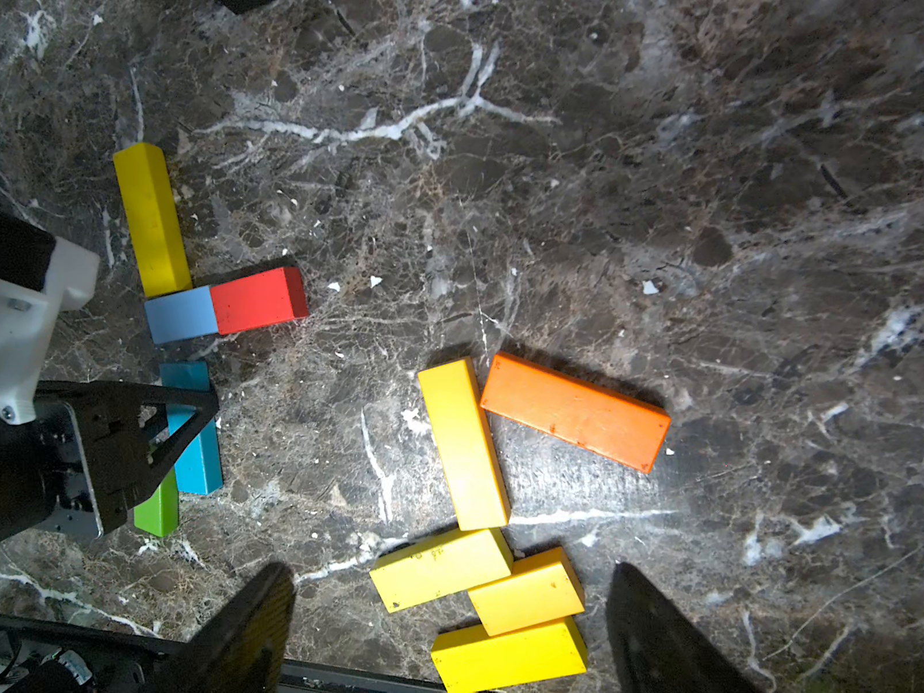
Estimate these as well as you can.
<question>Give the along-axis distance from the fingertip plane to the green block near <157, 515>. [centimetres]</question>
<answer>14.7 cm in the pointing direction.</answer>
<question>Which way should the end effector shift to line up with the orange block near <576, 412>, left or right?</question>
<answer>Pretty sure it's right.</answer>
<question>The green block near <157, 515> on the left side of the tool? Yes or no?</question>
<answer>Yes</answer>
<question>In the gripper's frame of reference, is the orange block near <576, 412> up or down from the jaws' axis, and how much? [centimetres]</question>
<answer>Move the gripper 2.3 cm down.</answer>
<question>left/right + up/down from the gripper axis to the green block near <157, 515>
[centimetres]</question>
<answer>Move the gripper 22.0 cm left and 14.5 cm down.</answer>
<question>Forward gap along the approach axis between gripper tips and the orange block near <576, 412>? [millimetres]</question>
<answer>Roughly 100 mm.</answer>
